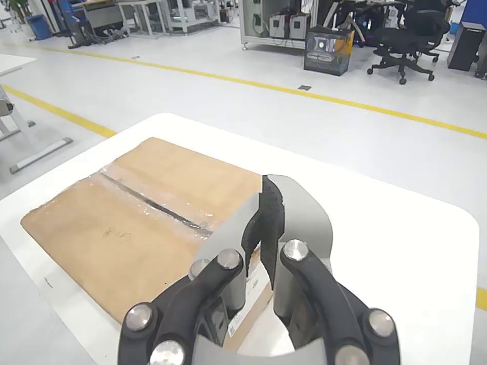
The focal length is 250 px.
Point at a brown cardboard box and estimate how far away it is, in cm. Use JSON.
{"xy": [117, 245], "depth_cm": 28.2}
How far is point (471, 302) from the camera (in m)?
0.368
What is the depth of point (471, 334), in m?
0.337
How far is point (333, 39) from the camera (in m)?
2.593
